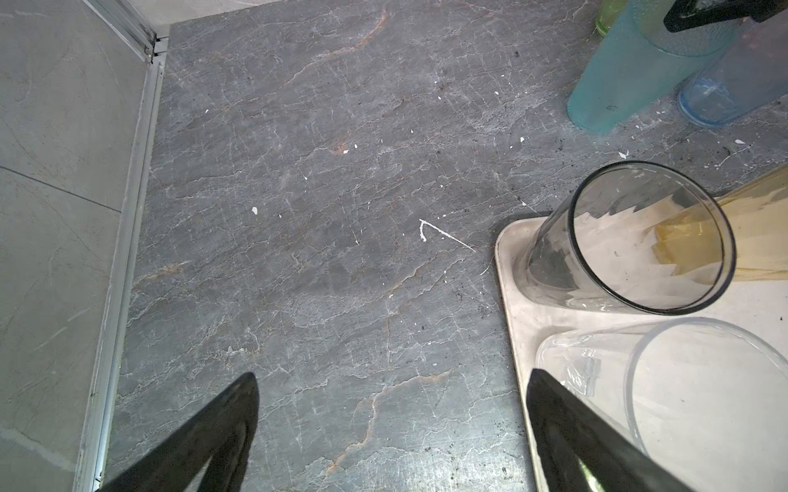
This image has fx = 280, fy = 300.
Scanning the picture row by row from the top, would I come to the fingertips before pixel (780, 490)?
yes

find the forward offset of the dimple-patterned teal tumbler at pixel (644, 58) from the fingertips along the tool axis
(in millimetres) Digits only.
204

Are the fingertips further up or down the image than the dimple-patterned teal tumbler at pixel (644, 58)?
down

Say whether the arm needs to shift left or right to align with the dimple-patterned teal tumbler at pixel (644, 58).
right

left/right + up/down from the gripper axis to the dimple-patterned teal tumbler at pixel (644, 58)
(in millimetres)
right by 214, up by 106

